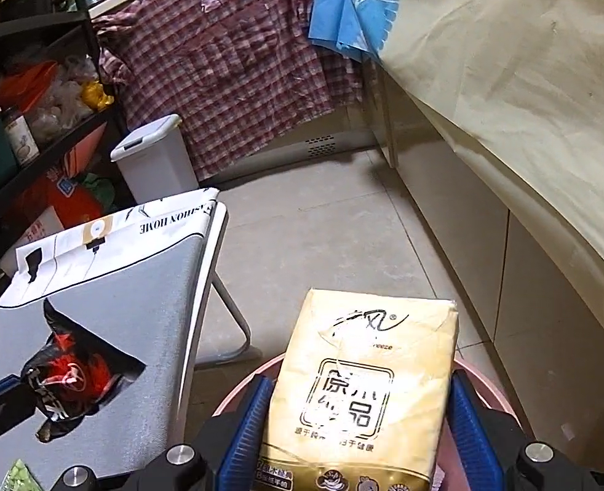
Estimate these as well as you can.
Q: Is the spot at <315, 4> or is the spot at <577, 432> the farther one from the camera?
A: The spot at <315, 4>
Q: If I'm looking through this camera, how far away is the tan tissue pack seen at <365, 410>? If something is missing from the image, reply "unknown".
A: Roughly 9.5 centimeters
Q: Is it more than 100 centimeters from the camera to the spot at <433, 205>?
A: Nope
